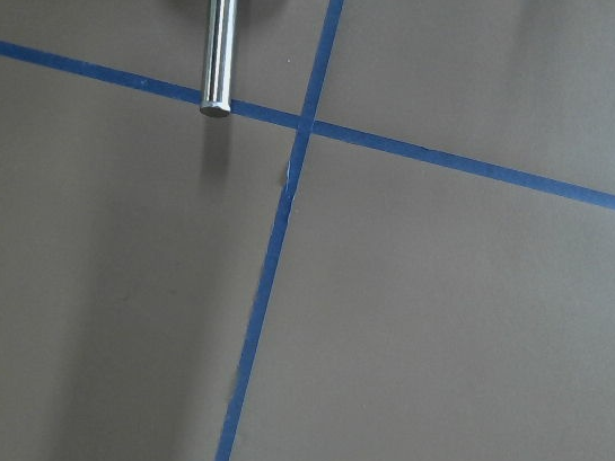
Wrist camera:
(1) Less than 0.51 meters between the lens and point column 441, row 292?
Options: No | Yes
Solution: Yes
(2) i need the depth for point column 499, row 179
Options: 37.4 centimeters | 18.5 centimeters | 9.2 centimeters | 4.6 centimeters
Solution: 37.4 centimeters
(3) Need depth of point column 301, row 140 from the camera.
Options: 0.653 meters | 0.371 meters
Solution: 0.371 meters
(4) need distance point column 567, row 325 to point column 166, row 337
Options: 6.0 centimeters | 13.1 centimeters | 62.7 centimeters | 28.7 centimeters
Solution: 28.7 centimeters
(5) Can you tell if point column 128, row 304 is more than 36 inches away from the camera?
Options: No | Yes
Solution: No
